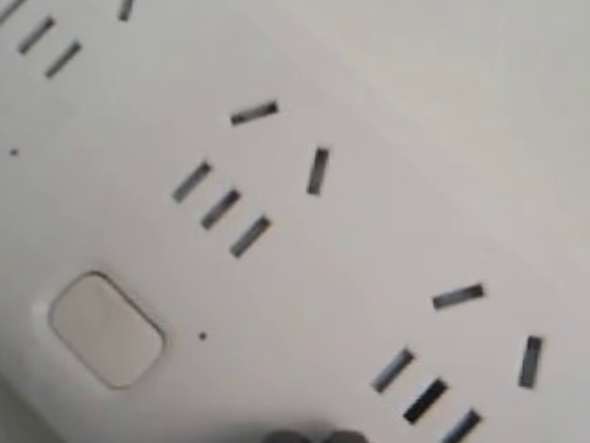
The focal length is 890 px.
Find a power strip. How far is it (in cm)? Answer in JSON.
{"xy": [162, 154], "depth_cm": 13.5}
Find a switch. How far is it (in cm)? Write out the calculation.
Position in the image: (106, 330)
Edge pixels: (65, 291), (145, 371)
Apparent span = sqrt((145 - 65)**2 + (371 - 291)**2) = 113 px
True span ~ 1.7 cm
Distance = focal length * true span / apparent span = 890 * 1.7 / 113 = 13.4 cm
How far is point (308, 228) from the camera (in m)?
0.131
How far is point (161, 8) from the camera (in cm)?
13.9
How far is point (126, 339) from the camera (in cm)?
13.1
